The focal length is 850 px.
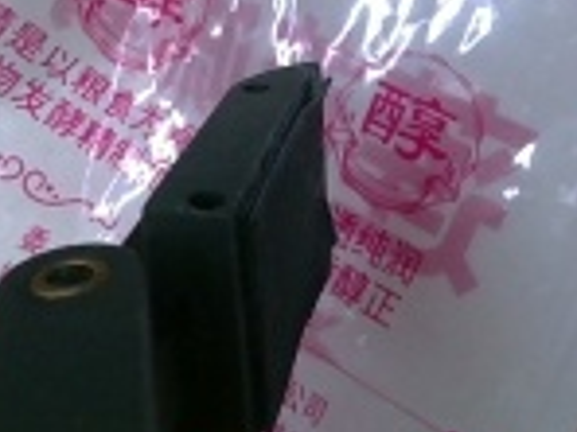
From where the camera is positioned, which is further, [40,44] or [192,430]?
[40,44]

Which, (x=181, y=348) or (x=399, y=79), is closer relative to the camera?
(x=181, y=348)

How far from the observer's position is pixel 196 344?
0.074 meters

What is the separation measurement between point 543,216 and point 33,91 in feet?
0.225

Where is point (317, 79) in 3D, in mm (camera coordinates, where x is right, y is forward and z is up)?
(3, 92, 15)

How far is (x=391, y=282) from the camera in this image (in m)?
0.104

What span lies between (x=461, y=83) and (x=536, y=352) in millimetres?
33

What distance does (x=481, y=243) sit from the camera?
3.92 inches

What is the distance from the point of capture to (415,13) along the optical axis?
0.343 feet

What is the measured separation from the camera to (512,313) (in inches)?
3.88

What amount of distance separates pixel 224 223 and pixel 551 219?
0.044 metres

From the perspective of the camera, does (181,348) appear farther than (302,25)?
No

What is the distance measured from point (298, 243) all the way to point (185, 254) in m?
0.014

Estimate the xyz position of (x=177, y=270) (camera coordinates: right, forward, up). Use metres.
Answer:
(-0.008, 0.072, -0.004)

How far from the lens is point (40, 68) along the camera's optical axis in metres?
0.119

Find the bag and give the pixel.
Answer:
(290, 56)

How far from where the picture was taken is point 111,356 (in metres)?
0.063

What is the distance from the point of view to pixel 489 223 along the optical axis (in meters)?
0.099
